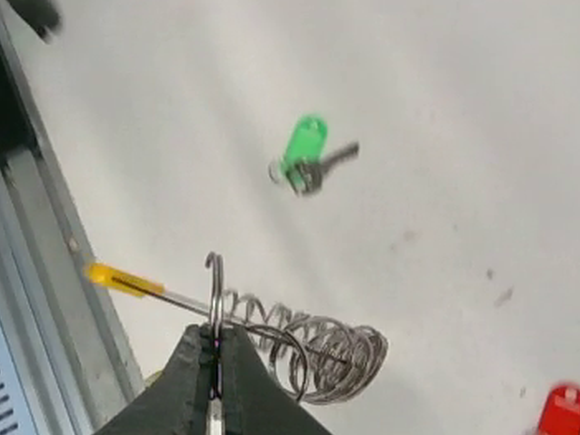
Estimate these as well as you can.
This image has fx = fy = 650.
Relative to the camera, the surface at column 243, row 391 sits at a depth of 9.9 cm.
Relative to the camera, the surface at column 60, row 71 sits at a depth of 50.5 cm.
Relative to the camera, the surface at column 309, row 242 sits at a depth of 43.2 cm.
